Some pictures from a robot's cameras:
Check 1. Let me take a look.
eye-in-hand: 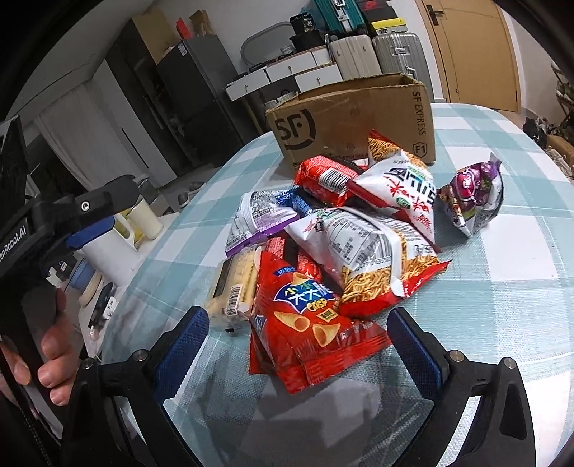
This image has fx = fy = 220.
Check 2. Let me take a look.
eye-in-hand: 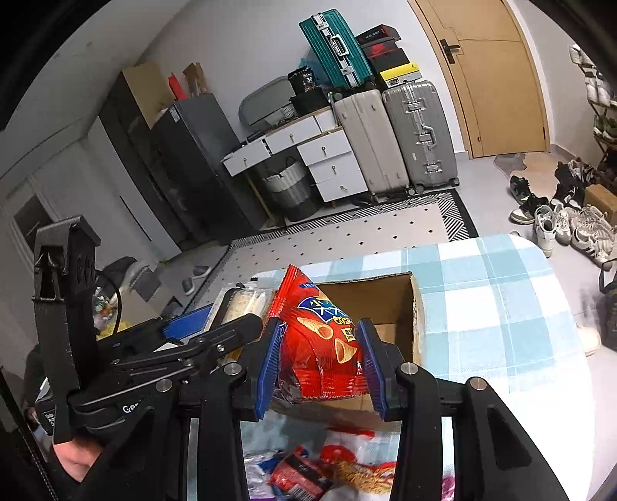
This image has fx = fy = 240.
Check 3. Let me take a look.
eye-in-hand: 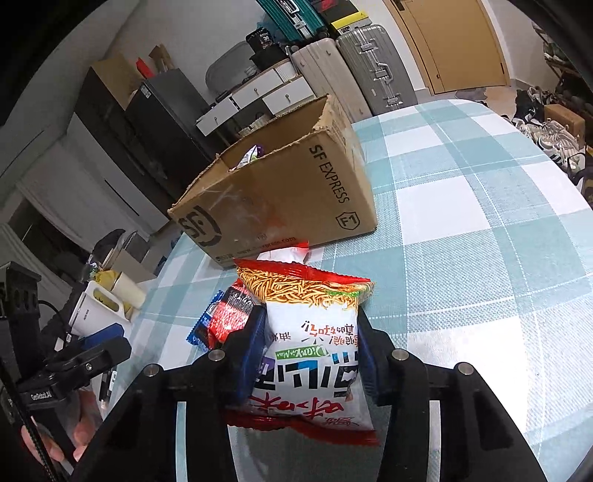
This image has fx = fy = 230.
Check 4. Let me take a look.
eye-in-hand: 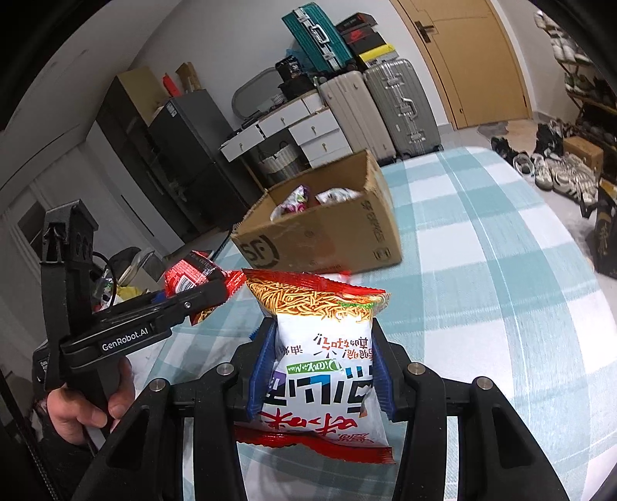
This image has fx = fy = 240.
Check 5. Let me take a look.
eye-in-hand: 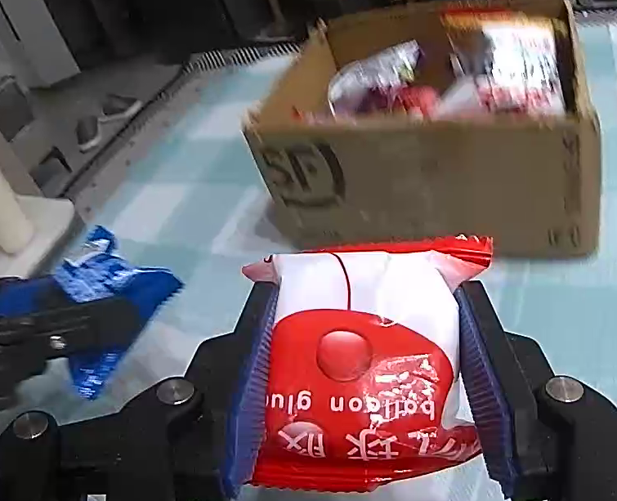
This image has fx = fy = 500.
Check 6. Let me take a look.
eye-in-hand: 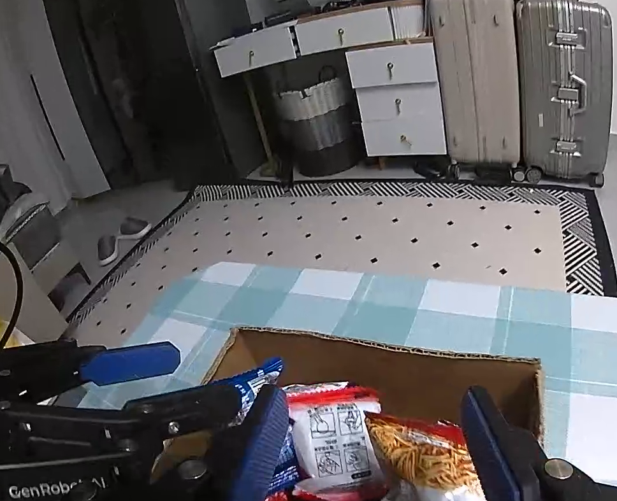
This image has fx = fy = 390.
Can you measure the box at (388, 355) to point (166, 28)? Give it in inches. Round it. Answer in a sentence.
The distance of the box at (388, 355) from point (166, 28) is about 78 inches.
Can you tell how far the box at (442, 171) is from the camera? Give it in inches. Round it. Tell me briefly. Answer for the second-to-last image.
The camera depth at the box at (442, 171) is 10 inches.
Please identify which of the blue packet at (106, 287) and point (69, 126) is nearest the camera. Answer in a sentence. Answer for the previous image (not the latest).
In the comparison between the blue packet at (106, 287) and point (69, 126), the closer to the camera is the blue packet at (106, 287).
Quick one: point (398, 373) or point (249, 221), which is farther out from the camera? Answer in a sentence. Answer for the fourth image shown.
Comparing point (249, 221) with point (398, 373), the object at greater depth is point (249, 221).
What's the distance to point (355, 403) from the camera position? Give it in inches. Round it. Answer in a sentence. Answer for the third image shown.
Judging by eye, point (355, 403) is 3 inches from the camera.
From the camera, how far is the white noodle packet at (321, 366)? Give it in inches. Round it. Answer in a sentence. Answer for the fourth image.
The distance from the camera to the white noodle packet at (321, 366) comes out to 3 inches.
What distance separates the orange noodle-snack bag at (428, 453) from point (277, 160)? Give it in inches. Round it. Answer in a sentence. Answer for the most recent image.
The straight-line distance between the orange noodle-snack bag at (428, 453) and point (277, 160) is 78 inches.
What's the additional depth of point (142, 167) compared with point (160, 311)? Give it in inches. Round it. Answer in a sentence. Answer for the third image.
From the viewpoint, point (142, 167) is farther than point (160, 311) by approximately 64 inches.
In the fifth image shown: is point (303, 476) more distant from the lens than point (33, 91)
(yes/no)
No.
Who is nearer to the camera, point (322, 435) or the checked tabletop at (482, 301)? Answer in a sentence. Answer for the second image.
In the comparison between point (322, 435) and the checked tabletop at (482, 301), the closer to the camera is point (322, 435).
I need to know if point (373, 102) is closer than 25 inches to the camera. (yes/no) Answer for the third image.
No.
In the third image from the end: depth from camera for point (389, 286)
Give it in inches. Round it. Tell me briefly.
The camera is separated from point (389, 286) by 10 inches.
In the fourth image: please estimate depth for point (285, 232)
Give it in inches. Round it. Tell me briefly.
In camera coordinates, point (285, 232) has a depth of 10 inches.
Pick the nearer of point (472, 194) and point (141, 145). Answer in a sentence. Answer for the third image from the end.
Between point (472, 194) and point (141, 145), the one more in the foreground is point (472, 194).
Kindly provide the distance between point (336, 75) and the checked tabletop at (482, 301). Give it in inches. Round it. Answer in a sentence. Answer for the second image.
A straight line from point (336, 75) to the checked tabletop at (482, 301) would be 60 inches long.
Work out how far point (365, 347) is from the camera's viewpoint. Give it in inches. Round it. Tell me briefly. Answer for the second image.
The camera sees point (365, 347) at a depth of 4 inches.
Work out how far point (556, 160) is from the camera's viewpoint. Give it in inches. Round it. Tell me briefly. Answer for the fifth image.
The camera depth at point (556, 160) is 8 inches.
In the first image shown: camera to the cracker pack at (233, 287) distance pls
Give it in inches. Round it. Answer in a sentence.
The picture puts the cracker pack at (233, 287) at a depth of 7 inches.
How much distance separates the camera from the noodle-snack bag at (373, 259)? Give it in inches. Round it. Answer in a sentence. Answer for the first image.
The picture puts the noodle-snack bag at (373, 259) at a depth of 4 inches.
